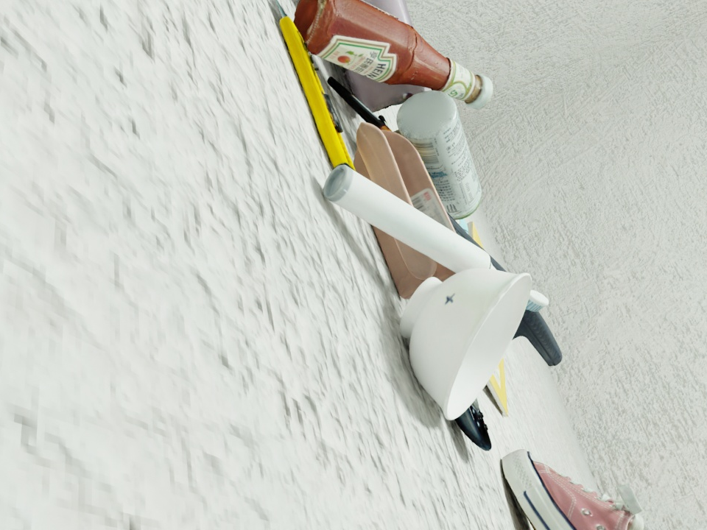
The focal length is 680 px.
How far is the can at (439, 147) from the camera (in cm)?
68.1
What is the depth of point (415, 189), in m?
0.528
